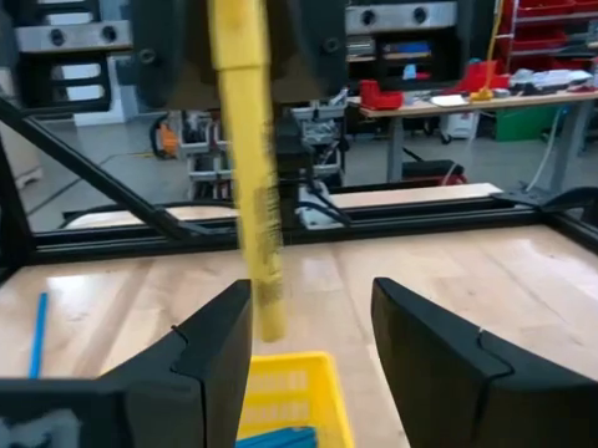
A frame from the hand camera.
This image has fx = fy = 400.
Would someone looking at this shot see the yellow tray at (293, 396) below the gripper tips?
Yes
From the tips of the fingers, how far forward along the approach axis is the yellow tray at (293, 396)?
About 11.9 cm
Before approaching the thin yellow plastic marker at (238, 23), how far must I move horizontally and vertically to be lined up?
Left: 1.8 cm, up: 6.7 cm
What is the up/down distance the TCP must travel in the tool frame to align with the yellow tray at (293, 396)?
Down: 14.9 cm
